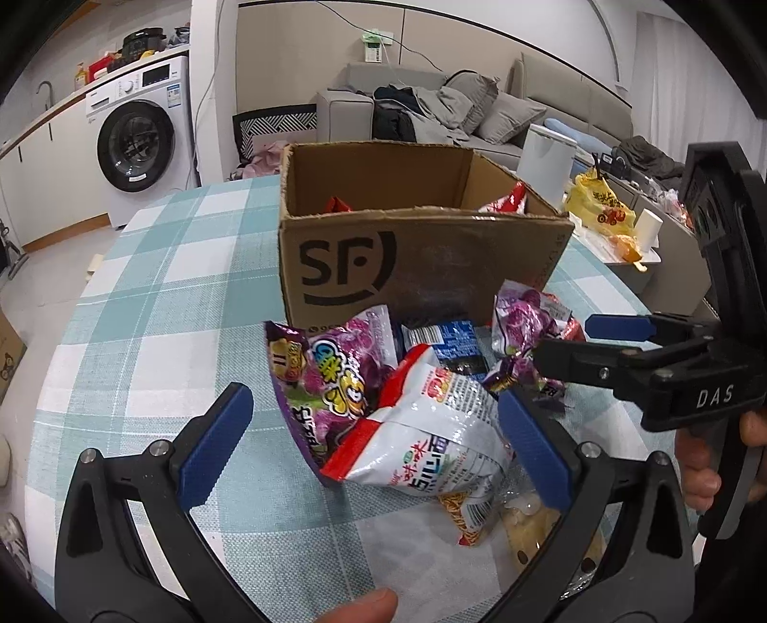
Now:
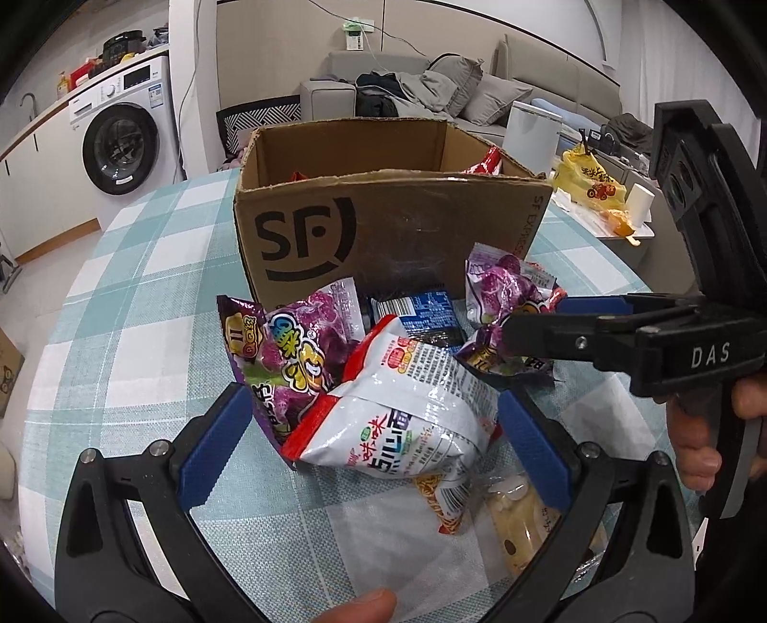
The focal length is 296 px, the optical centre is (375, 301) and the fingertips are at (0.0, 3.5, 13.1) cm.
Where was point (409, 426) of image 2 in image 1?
[447, 450]
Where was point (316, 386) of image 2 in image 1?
[356, 410]
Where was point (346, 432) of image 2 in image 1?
[389, 455]
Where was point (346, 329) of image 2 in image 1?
[379, 355]
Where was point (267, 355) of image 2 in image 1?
[309, 380]
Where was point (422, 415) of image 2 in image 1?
[456, 440]
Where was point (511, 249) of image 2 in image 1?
[532, 282]
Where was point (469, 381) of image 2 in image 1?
[496, 409]
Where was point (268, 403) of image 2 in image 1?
[308, 425]
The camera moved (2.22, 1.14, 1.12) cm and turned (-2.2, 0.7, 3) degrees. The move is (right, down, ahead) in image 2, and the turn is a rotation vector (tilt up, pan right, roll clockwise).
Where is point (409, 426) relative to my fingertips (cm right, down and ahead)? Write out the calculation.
Match in image 1: (447, 450)
Lens distortion: too large to triangulate
Depth by eye ≈ 12.0 cm
Right of the camera ≈ 1.5 cm
Down from the camera ≈ 5.5 cm
Offset = (right, down, depth) − fingertips = (1.5, 5.5, 12.0) − (0.0, 3.5, 13.1) = (1.5, 2.0, -1.1) cm
Between the fingers? maybe
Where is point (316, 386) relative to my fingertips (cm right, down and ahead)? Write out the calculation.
Match in image 1: (356, 410)
Lens distortion: small
Corrected for the turn = (356, 410) rotated by (2.2, -0.7, -3) degrees = (358, 398)
Disparity in x = 358 − 316 = 42 px
Pixels from centre = 358 − 375 = -17 px
Depth = (focal length × move right − pixels from centre × move ahead) ÷ disparity = (296 × 2.22 − (-17) × 1.12) ÷ 42 = (657.12 − (-19.04)) ÷ 42 = 676.16 ÷ 42 = 16.1 cm
Right of the camera ≈ -3.4 cm
Down from the camera ≈ 4.8 cm
Offset = (right, down, depth) − fingertips = (-3.4, 4.8, 16.1) − (0.0, 3.5, 13.1) = (-3.4, 1.3, 3.0) cm
Between the fingers? no
